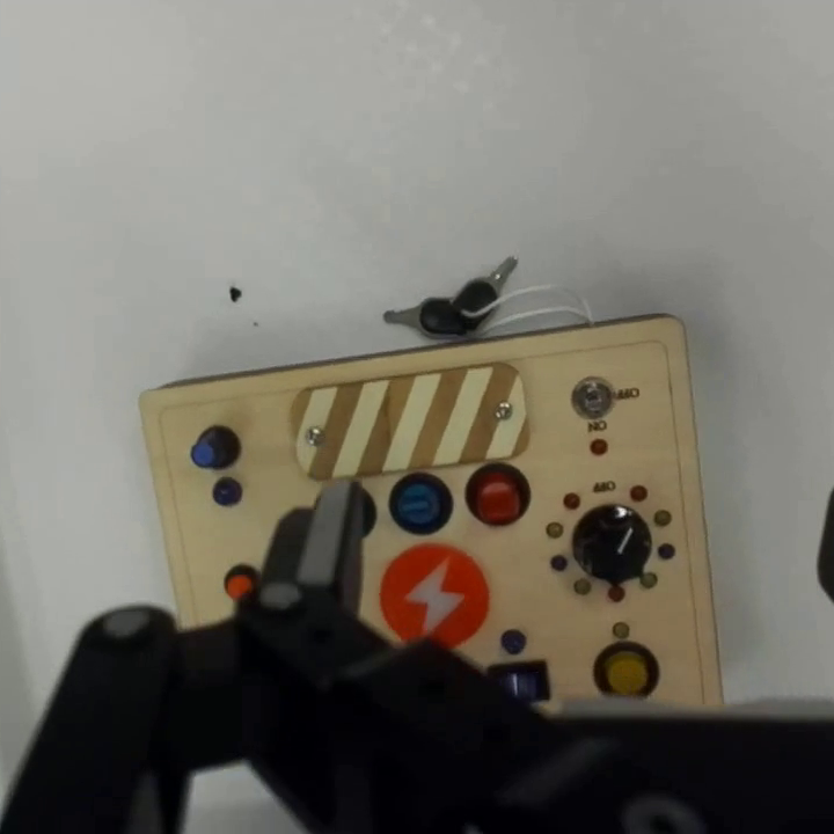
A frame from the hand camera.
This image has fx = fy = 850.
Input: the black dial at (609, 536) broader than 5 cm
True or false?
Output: false
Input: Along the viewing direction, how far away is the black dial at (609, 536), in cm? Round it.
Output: 28 cm
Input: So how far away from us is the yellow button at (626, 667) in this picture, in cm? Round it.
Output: 30 cm
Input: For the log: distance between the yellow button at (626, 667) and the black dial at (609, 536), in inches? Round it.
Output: 2 in
